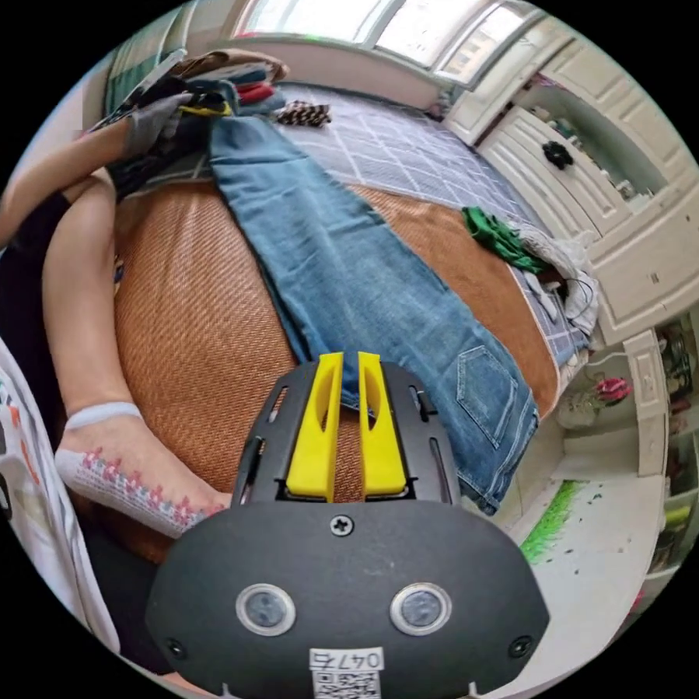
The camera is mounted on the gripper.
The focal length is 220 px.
the spot at pixel [542, 245] depth (from camera) (inches) ... 21.9
lens-to-spot at pixel [512, 317] distance (inches) ... 17.5
closer to viewer the spot at pixel [300, 403] vs the spot at pixel [508, 234] ... spot at pixel [300, 403]
camera range to the spot at pixel [470, 190] (inches) ... 26.6
direct distance the spot at pixel [324, 438]–the spot at pixel [470, 190] (inches) ... 40.9
the spot at pixel [404, 421] range from camera (inches) ... 3.1
sensor-to-spot at pixel [324, 438] distance (inches) ... 2.9
